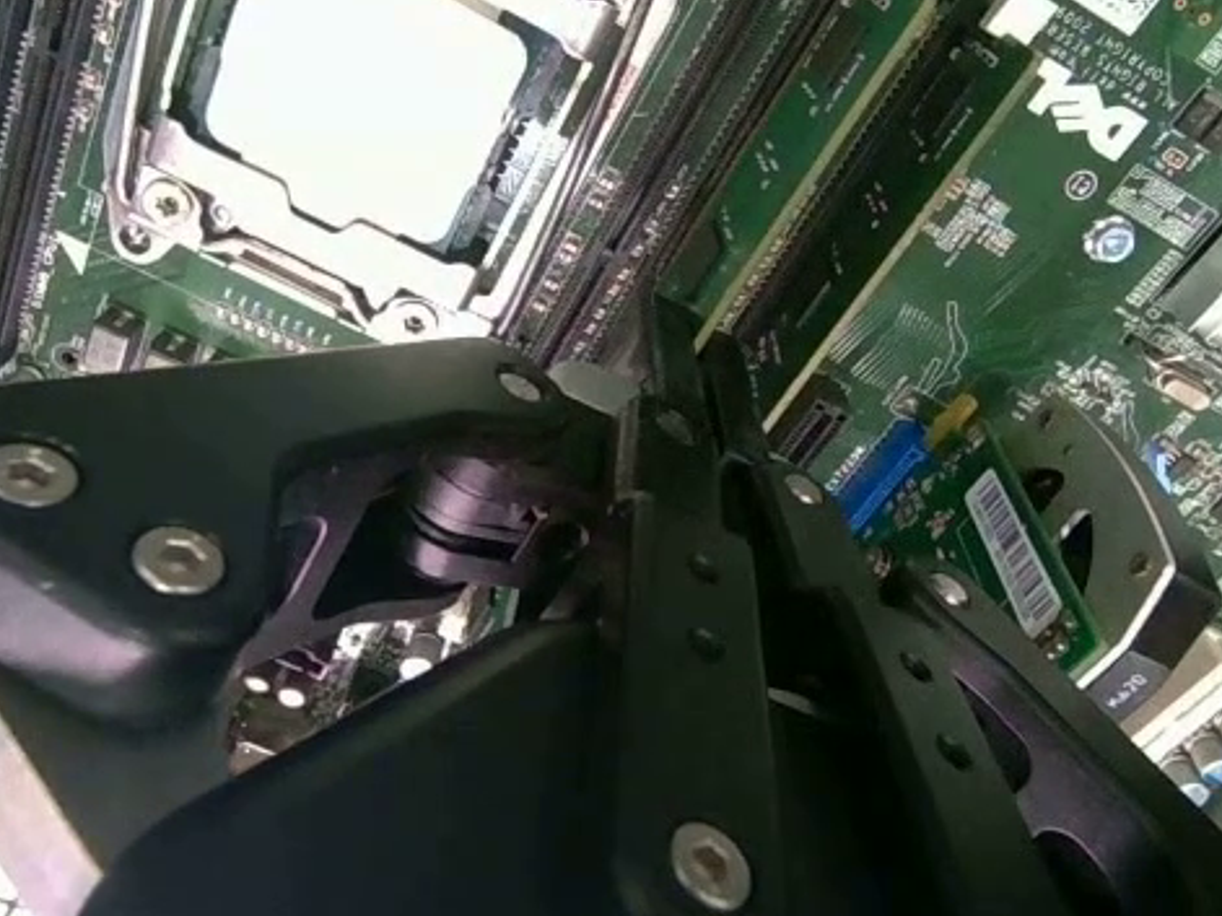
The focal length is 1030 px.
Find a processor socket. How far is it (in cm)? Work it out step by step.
Location: (403, 24)
Edges: (140, 18), (624, 113)
Size in the image = √((624 − 140)² + (113 − 18)²) = 493 px
Actual size ≈ 7.8 cm
Distance = focal length × actual size ÷ size in the image = 1030 × 7.8 ÷ 493 = 16.3 cm
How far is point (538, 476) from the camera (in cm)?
11.4
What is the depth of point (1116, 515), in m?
0.14
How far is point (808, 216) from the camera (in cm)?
17.1
